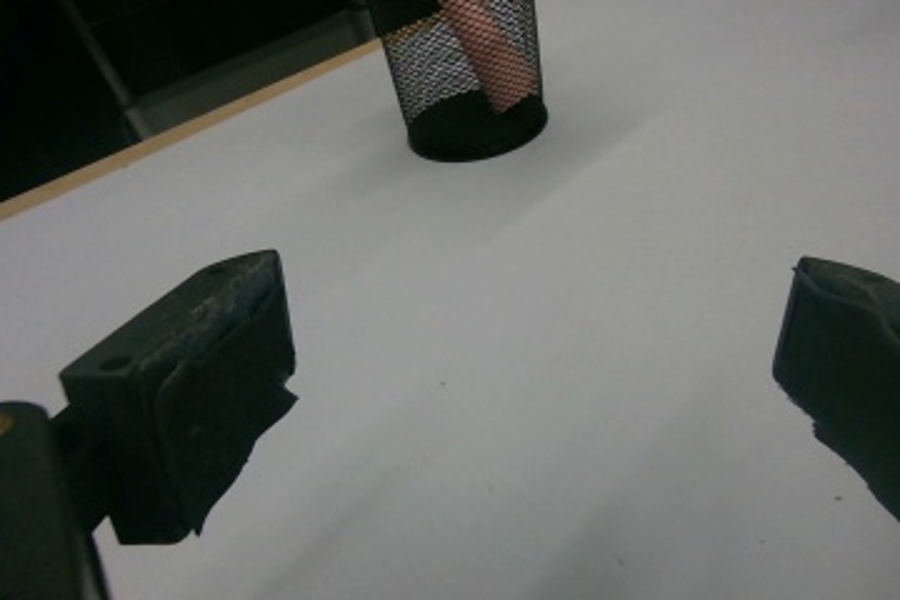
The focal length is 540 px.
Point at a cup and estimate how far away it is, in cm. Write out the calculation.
Position in the image: (466, 76)
Edge pixels: (394, 84), (539, 68)
Span in the image = √((539 − 394)² + (84 − 68)²) = 146 px
Actual span ≈ 7.7 cm
Depth = focal length × actual span ÷ span in the image = 540 × 7.7 ÷ 146 = 28.5 cm
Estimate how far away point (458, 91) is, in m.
0.276
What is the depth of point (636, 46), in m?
0.385
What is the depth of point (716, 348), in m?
0.173
